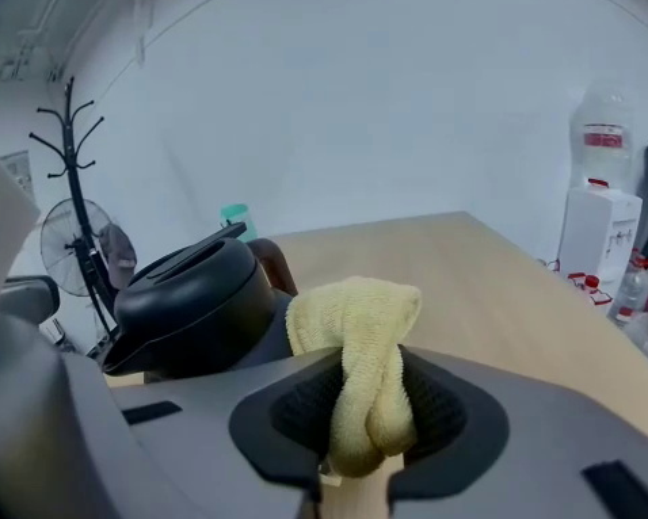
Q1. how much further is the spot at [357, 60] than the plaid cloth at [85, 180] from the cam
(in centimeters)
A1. no plaid cloth in view

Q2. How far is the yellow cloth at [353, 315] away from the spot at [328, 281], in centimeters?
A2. 41.6 cm

